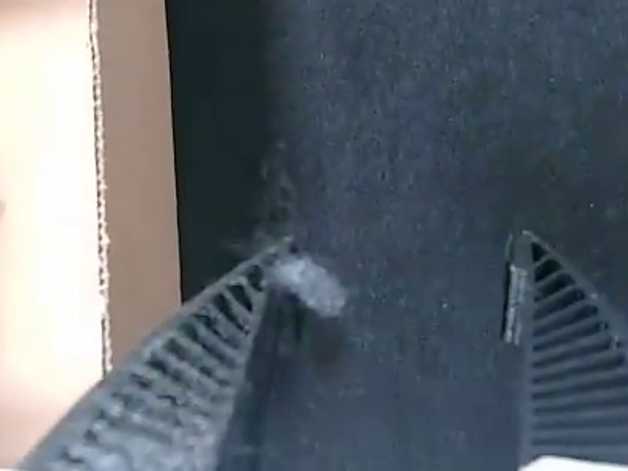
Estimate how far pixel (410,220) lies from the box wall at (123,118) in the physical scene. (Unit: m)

0.079 m.

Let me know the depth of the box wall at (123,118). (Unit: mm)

154 mm.

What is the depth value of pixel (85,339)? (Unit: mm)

203 mm.

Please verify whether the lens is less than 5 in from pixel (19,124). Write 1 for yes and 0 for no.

0

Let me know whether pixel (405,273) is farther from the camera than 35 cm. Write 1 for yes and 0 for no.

0

